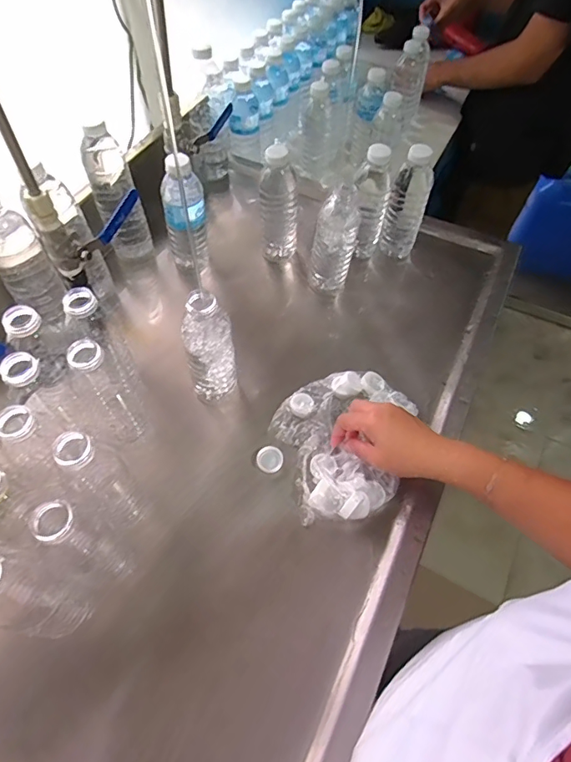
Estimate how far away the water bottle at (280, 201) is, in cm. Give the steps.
Edges: (277, 142), (277, 262)
Actual size ≈ 17.9 cm
Apparent size = 262 − 142 = 120 px
Focal length ≈ 470 px
Depth = focal length × actual size ÷ apparent size = 470 × 17.9 ÷ 120 = 70.1 cm
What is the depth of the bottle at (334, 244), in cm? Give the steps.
Edges: (346, 182), (325, 293)
Actual size ≈ 16.1 cm
Apparent size = √((346 − 325)² + (293 − 182)²) = 113 px
Depth = focal length × actual size ÷ apparent size = 470 × 16.1 ÷ 113 = 67.0 cm
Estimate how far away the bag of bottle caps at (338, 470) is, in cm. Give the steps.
Edges: (349, 370), (349, 521)
Actual size ≈ 18.6 cm
Apparent size = 521 − 370 = 151 px
Depth = focal length × actual size ÷ apparent size = 470 × 18.6 ÷ 151 = 57.9 cm
